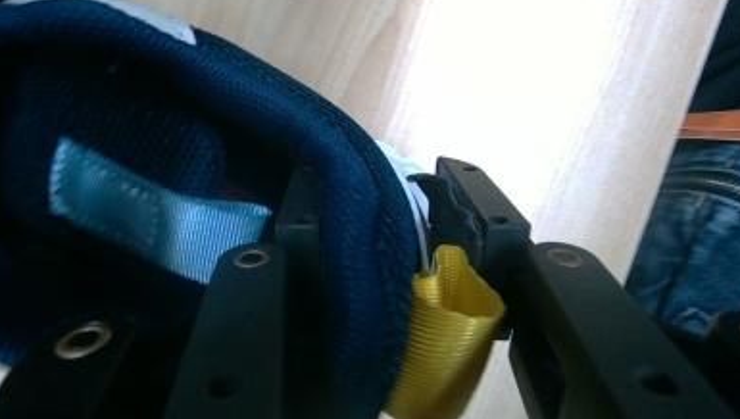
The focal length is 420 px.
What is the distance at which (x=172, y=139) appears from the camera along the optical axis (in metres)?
0.11

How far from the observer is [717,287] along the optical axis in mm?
226

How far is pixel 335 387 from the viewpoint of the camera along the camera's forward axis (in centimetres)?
7.4

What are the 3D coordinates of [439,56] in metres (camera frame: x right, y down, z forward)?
(0.026, -0.059, 0.160)

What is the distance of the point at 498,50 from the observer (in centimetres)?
16.1

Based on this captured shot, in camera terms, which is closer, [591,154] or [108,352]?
[108,352]

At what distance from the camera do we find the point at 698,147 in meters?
0.24

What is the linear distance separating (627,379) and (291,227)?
0.06 metres

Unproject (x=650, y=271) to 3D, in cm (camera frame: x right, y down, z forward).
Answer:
(16.8, 3.7, 25.4)

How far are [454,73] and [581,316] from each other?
119mm

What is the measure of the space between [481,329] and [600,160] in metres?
0.12

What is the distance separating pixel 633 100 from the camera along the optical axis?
166mm

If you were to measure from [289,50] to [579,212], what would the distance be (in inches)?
5.06

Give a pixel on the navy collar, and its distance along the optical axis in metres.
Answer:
[123, 118], 0.108 metres

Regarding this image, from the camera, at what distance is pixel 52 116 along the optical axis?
10.5 centimetres

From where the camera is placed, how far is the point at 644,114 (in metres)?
0.17
